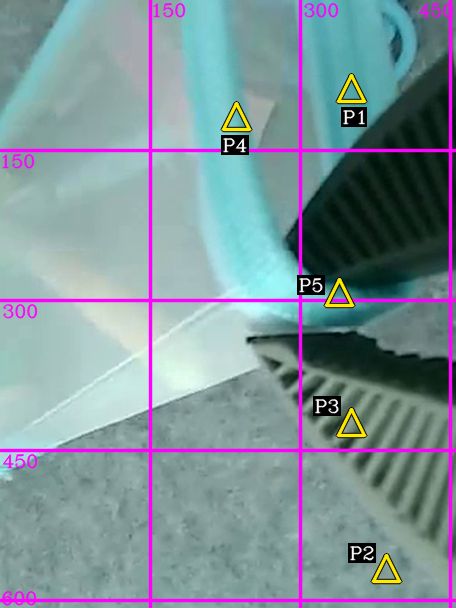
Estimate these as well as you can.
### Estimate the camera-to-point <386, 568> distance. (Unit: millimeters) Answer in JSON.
{"result_mm": 236}

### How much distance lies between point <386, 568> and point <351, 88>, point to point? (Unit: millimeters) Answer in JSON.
{"result_mm": 169}

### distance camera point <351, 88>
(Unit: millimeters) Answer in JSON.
{"result_mm": 121}

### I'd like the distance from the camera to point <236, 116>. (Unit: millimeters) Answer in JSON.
{"result_mm": 109}

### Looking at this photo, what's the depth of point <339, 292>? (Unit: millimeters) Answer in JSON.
{"result_mm": 111}

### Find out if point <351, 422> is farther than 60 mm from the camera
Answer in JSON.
{"result": true}

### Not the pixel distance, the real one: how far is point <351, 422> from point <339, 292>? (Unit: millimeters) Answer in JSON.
{"result_mm": 20}

